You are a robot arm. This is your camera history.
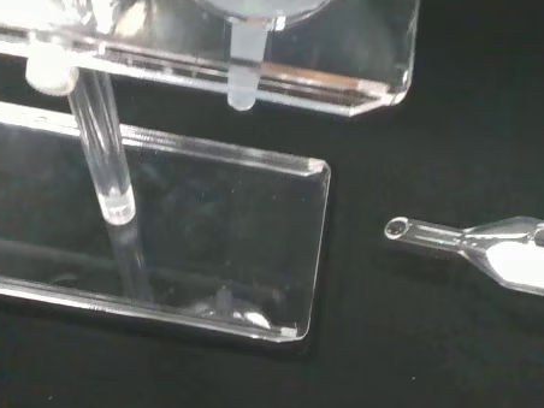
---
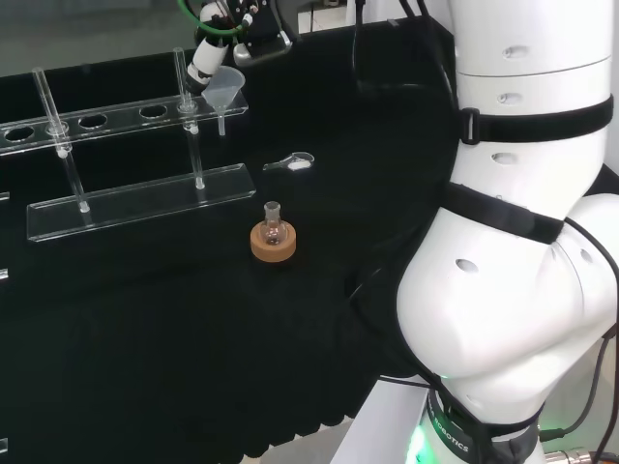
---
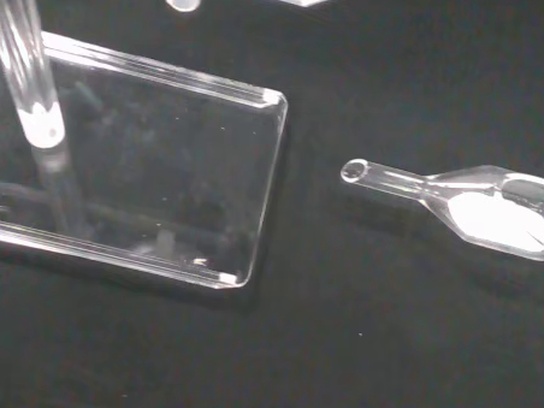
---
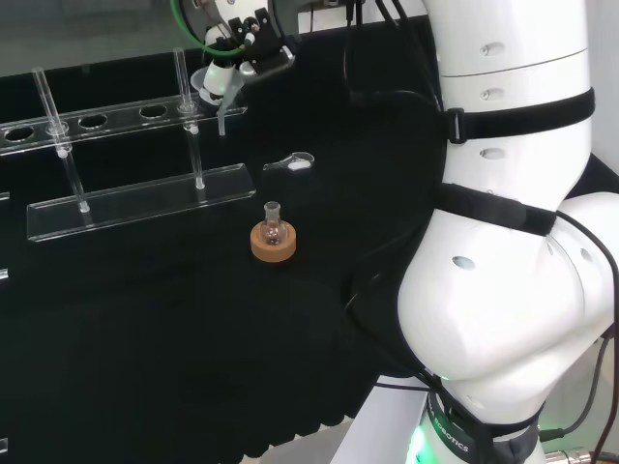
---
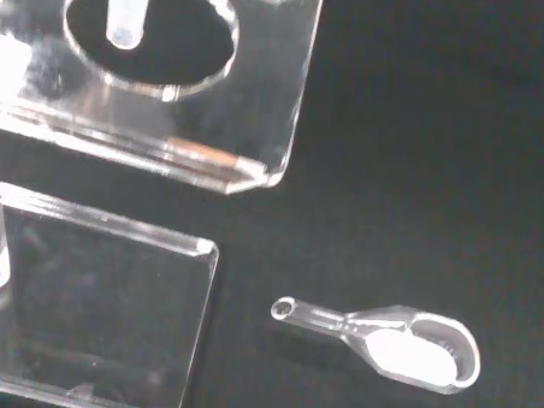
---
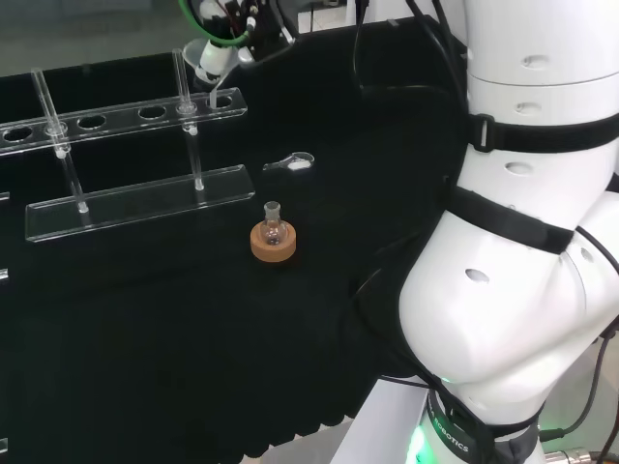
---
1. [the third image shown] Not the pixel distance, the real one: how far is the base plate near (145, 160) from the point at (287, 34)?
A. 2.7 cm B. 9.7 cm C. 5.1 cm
B.
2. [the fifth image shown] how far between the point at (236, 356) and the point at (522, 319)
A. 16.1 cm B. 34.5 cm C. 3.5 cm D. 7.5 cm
A.
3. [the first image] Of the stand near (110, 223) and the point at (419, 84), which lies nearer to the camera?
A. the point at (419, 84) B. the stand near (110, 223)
B.
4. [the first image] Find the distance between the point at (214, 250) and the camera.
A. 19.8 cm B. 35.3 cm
B.
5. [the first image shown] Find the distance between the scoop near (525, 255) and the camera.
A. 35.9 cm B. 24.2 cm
A.
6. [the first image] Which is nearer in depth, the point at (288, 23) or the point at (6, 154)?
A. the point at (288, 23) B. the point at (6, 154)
A.
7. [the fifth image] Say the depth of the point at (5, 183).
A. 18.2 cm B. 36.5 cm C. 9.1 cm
B.
